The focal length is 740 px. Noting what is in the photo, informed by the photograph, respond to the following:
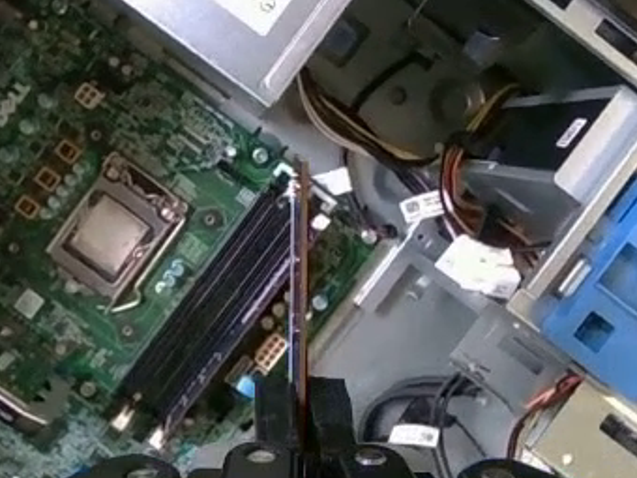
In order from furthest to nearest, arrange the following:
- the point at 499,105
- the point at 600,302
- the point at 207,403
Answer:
the point at 207,403, the point at 499,105, the point at 600,302

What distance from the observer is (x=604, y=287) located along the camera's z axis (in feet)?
0.840

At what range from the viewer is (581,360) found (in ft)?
0.851

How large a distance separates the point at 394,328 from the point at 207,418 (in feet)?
0.379

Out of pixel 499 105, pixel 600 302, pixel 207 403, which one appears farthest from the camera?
pixel 207 403

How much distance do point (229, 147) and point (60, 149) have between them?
89mm

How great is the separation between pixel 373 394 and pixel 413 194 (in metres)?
0.116

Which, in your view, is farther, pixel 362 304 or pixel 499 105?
pixel 362 304

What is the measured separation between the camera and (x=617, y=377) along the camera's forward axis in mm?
262

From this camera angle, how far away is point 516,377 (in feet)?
1.240

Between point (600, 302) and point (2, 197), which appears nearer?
point (600, 302)

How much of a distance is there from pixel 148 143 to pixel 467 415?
0.235 metres

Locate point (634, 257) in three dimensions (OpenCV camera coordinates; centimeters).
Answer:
(10.6, 0.6, 26.2)

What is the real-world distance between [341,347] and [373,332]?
20mm

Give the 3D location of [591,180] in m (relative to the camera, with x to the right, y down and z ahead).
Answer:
(0.092, -0.020, 0.263)

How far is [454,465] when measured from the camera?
1.440ft

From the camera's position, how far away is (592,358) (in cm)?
26.0

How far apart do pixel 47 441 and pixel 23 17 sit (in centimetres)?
22.8

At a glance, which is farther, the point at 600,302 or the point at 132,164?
the point at 132,164

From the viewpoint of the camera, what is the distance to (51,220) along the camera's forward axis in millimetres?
383

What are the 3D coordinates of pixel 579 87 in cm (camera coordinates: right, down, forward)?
(10.3, -6.1, 30.2)

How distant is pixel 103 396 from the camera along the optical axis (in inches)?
15.75

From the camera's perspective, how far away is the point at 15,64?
1.214ft
